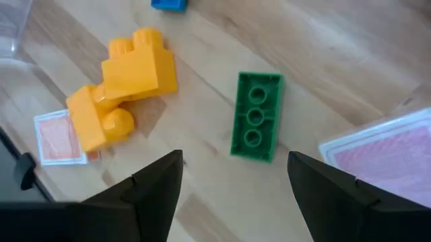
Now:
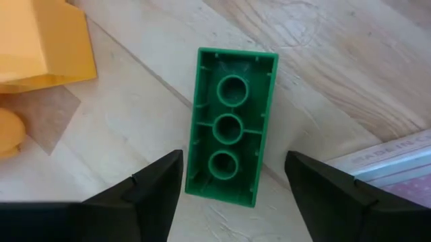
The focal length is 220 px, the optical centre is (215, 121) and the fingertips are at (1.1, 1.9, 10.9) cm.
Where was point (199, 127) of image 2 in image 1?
[238, 116]
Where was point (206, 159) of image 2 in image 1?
[242, 135]
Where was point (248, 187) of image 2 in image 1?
[266, 150]
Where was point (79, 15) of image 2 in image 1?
[170, 54]
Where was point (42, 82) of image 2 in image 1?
[147, 93]
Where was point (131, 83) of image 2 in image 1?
[198, 92]
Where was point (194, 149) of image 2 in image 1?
[236, 129]
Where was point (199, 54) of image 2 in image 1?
[239, 75]
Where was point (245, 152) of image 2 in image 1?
[265, 130]
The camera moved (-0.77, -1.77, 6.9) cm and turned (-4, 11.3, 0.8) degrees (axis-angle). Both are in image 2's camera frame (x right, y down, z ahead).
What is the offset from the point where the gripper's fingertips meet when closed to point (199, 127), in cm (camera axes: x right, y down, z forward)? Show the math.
Same point in image 1: (238, 116)
Lens distortion: small
Corrected for the turn = (238, 116) rotated by (4, -11.3, -0.8) degrees = (194, 101)
Shift in y = 101 - 127 = -26 px
Pixels from centre = 101 - 121 = -20 px
Depth = (focal length · move down - pixels from centre · move ahead) / shift = (220 · (-1.77) - (-20) · 6.9) / (-26) = (-389.4 - (-138)) / (-26) = -251.4 / (-26) = 9.7 cm
Right of the camera = (x - centre x) · depth / focal length = (199 - 215) · 9.7 / 220 = -0.7 cm
Down from the camera = (y - centre y) · depth / focal length = (127 - 121) · 9.7 / 220 = 0.3 cm
From the fingertips = (right, down, depth) - fingertips = (-0.7, 0.3, 9.7) - (1.1, 1.9, 10.9) = (-1.8, -1.6, -1.2) cm
Between the fingers? no
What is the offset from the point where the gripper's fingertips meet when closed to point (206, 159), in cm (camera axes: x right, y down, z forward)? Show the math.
Same point in image 1: (242, 135)
Lens distortion: small
Corrected for the turn = (242, 135) rotated by (4, -11.3, -0.8) degrees = (199, 119)
Shift in y = 119 - 159 = -40 px
Pixels from centre = 119 - 121 = -2 px
Depth = (focal length · move down - pixels from centre · move ahead) / shift = (220 · (-1.77) - (-2) · 6.9) / (-40) = (-389.4 - (-13.8)) / (-40) = -375.6 / (-40) = 9.4 cm
Right of the camera = (x - centre x) · depth / focal length = (206 - 215) · 9.4 / 220 = -0.4 cm
Down from the camera = (y - centre y) · depth / focal length = (159 - 121) · 9.4 / 220 = 1.6 cm
From the fingertips = (right, down, depth) - fingertips = (-0.4, 1.6, 9.4) - (1.1, 1.9, 10.9) = (-1.5, -0.3, -1.5) cm
Between the fingers? yes
